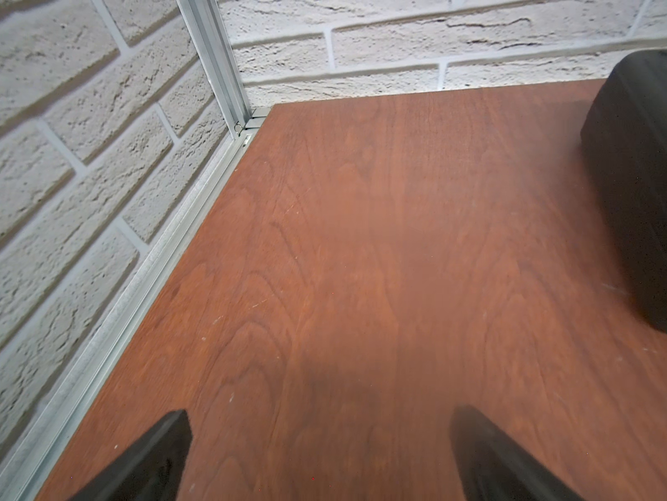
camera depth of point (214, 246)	0.255 m.
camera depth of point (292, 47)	0.376 m.
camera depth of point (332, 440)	0.146 m.
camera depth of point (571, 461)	0.128 m.
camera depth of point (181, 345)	0.197 m.
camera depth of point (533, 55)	0.332 m.
